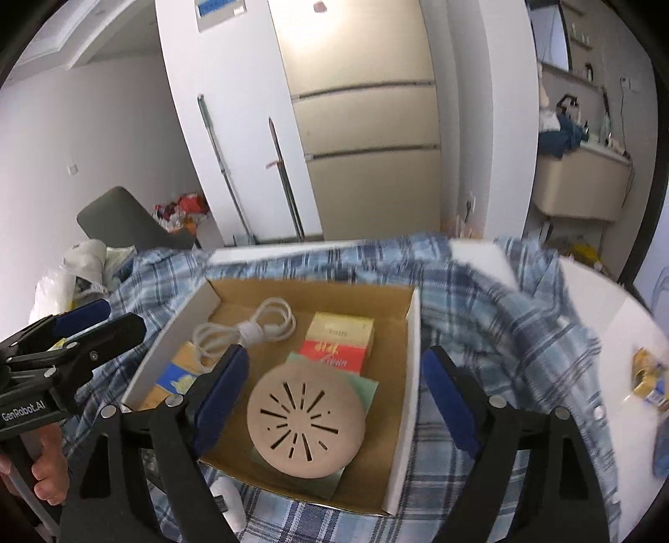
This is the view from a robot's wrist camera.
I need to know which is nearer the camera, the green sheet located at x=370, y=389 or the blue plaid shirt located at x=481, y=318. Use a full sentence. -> Of the green sheet located at x=370, y=389 and the blue plaid shirt located at x=481, y=318, nearest the camera position is the green sheet.
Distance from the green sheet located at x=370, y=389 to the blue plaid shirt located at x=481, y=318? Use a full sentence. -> The real-world distance between the blue plaid shirt located at x=481, y=318 and the green sheet located at x=370, y=389 is approximately 5.1 inches.
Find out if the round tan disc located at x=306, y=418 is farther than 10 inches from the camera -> no
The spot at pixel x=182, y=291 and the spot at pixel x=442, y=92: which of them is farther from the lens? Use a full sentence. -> Of the pair the spot at pixel x=182, y=291 and the spot at pixel x=442, y=92, the one farther out is the spot at pixel x=442, y=92.
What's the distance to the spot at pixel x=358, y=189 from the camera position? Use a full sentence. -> Relative to the camera, the spot at pixel x=358, y=189 sits at a depth of 38.4 inches.
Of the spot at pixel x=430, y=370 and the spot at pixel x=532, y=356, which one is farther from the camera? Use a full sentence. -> Of the spot at pixel x=532, y=356 and the spot at pixel x=430, y=370, the one farther from the camera is the spot at pixel x=532, y=356.
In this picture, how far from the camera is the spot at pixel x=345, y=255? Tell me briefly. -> The spot at pixel x=345, y=255 sits 13.5 inches from the camera.
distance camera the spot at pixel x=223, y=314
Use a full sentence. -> The range from the camera to the spot at pixel x=223, y=314 is 11.4 inches.
